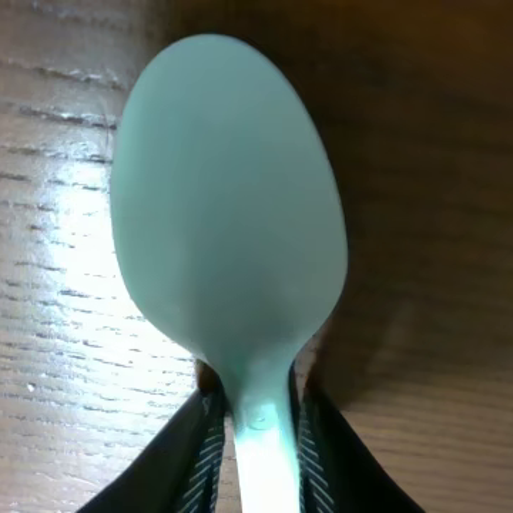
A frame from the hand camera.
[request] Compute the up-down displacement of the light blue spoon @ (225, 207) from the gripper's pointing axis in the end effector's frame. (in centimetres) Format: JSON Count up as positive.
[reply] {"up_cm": 4.8}
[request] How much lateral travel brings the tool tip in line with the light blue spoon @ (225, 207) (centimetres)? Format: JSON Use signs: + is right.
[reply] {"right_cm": -0.4}
